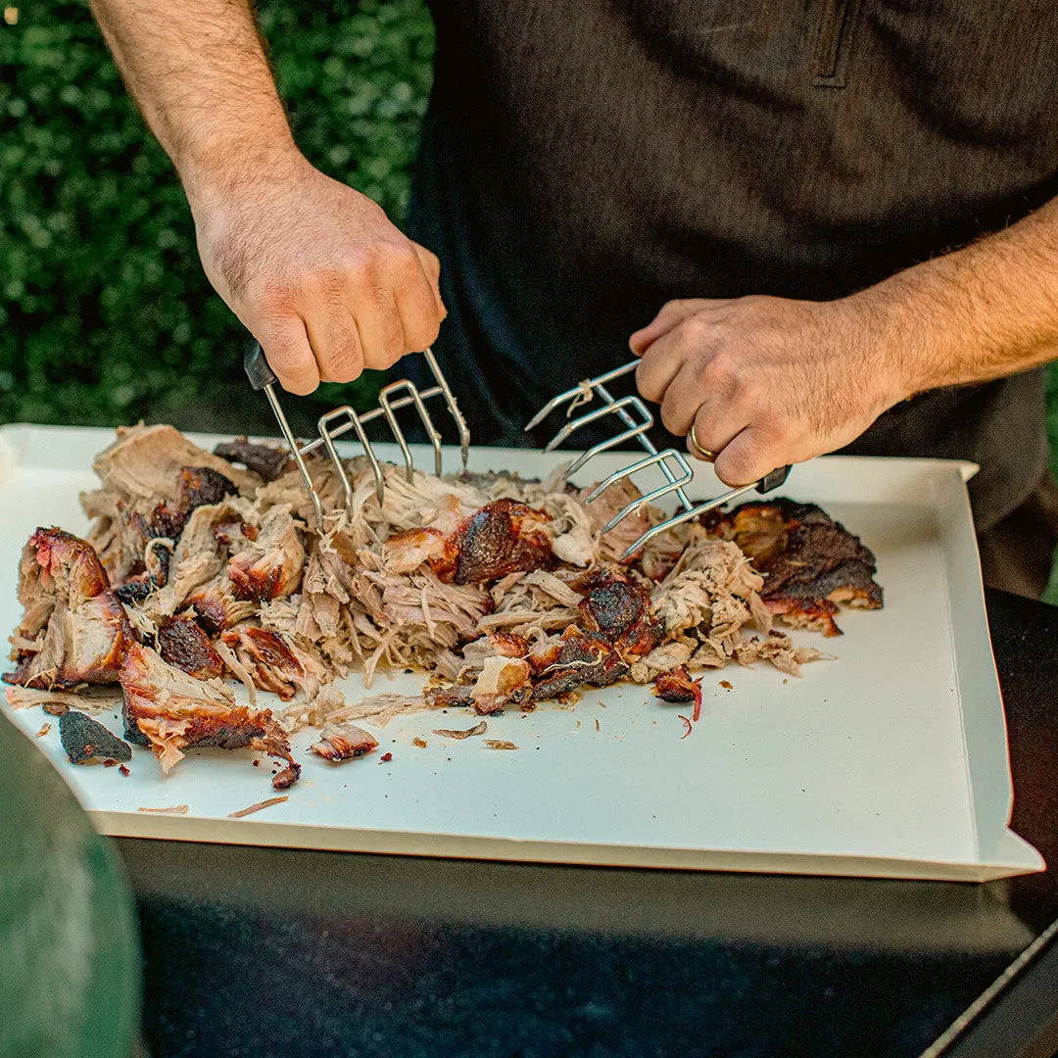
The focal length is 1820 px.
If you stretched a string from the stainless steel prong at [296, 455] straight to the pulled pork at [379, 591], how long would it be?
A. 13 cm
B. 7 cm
B
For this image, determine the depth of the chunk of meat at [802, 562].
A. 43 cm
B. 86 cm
B
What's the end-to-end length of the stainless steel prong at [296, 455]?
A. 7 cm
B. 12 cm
A
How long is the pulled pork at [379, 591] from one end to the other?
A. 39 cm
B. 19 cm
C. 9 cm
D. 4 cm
A
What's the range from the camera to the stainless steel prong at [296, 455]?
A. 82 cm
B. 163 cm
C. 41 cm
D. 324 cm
A
